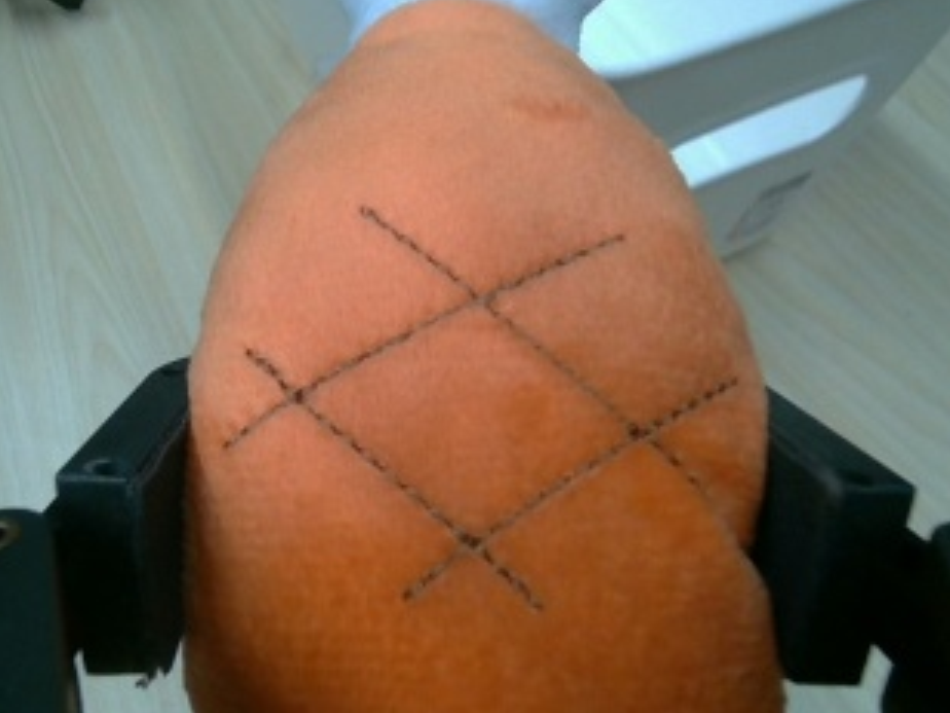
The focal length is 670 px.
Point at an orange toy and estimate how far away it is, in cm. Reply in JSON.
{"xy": [476, 467], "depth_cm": 6.6}
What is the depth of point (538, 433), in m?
0.066
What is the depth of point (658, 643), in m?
0.064
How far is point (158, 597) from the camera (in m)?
0.072
